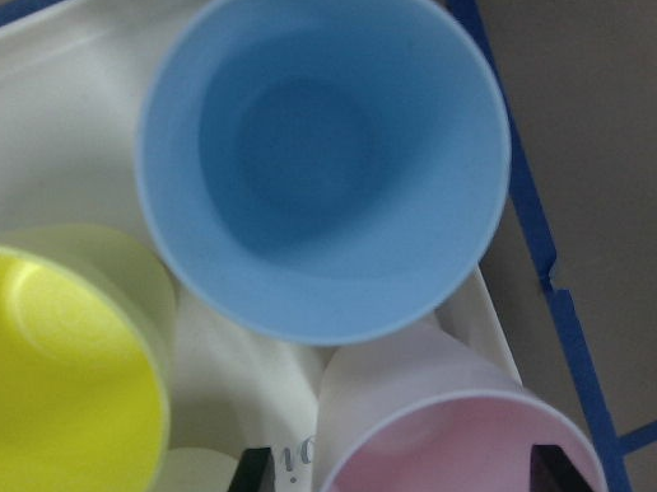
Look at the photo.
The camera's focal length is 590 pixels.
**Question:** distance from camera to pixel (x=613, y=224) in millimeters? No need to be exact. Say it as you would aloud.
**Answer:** Two hundred twenty-three millimetres.

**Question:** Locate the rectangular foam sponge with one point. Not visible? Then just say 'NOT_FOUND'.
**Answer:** NOT_FOUND

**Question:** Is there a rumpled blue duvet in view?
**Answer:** No.

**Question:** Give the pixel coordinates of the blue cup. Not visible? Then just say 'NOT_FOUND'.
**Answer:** (x=325, y=144)

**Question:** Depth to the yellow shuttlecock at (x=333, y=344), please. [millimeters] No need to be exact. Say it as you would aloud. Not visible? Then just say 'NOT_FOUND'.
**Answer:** NOT_FOUND

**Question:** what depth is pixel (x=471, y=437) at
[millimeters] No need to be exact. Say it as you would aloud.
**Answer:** Two hundred one millimetres.

